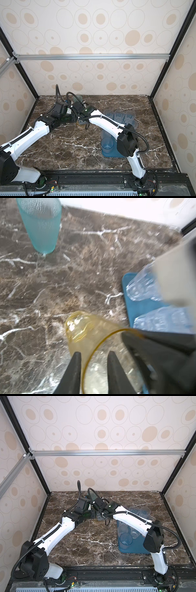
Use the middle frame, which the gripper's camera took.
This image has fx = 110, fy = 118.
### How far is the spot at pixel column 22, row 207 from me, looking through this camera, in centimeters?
It's about 18.7 cm away.

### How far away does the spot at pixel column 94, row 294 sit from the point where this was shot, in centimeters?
It's 32.5 cm away.

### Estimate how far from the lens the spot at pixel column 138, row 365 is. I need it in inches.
Depth: 5.2 in.

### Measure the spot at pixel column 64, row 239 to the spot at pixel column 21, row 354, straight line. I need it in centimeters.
30.5 cm or so.

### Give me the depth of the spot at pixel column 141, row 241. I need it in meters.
The camera is 0.470 m from the spot at pixel column 141, row 241.

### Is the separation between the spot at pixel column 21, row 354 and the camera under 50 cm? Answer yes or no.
yes

